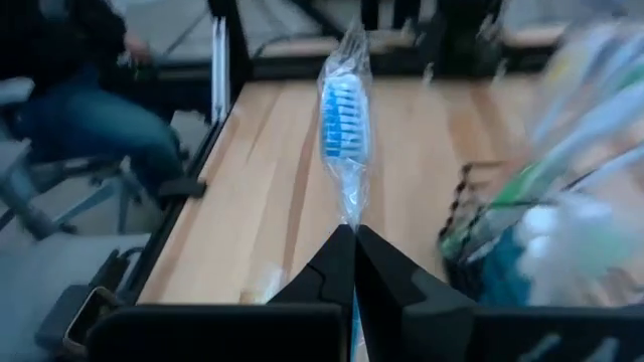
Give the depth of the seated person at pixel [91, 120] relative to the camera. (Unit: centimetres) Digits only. 89.2
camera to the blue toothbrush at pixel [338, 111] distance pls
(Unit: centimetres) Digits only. 11.4
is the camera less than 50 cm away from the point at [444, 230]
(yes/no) yes
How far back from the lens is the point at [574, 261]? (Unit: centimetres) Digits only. 18.6
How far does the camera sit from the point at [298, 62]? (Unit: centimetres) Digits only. 57.3
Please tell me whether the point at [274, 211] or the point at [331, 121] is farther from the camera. point at [274, 211]
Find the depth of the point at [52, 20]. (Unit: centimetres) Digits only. 49.9
